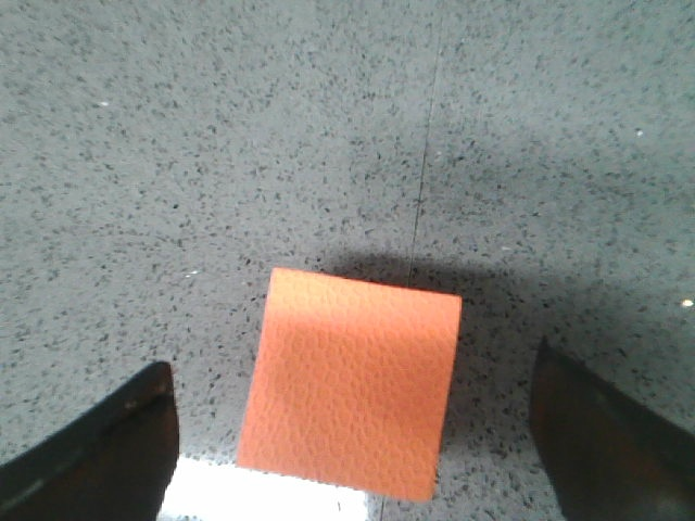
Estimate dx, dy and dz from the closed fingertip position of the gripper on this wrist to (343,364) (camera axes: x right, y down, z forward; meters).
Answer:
(-0.003, 0.004, 0.047)

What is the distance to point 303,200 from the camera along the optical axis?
24.0 cm

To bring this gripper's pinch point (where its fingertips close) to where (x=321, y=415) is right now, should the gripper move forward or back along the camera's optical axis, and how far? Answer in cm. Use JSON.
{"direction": "forward", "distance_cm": 4.4}

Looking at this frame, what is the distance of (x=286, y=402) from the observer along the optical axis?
16.2 cm

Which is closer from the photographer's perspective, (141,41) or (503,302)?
(503,302)

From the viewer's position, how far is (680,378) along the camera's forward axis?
21.2 centimetres

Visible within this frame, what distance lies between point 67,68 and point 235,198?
0.11 m

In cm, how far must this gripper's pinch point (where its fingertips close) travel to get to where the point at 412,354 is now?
4.9

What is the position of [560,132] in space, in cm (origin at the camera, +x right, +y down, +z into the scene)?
(9.6, -5.1, 23.8)

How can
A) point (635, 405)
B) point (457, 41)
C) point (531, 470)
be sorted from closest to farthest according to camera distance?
point (635, 405), point (531, 470), point (457, 41)

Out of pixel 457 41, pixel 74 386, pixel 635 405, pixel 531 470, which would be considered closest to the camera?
pixel 635 405

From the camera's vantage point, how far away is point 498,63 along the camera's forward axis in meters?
0.25

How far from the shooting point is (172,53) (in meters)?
0.26

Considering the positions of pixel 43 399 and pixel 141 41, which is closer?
pixel 43 399

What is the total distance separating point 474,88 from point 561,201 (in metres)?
0.07

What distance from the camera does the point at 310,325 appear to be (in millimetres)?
167

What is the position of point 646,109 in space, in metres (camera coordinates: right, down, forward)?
(0.133, -0.061, 0.237)

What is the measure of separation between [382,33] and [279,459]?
0.638 ft

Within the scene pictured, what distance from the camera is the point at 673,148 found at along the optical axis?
23.3 cm

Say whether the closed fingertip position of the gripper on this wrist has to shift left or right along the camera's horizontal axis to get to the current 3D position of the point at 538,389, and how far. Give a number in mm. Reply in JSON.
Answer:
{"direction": "right", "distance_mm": 37}

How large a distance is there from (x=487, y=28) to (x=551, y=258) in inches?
4.41

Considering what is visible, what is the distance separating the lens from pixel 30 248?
0.24 m

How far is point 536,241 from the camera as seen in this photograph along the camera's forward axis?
22.8cm

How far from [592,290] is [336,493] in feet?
0.43

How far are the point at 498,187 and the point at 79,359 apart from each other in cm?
19.6

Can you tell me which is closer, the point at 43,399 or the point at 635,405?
the point at 635,405

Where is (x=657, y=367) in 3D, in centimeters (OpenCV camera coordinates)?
(12.4, 4.7, 21.4)
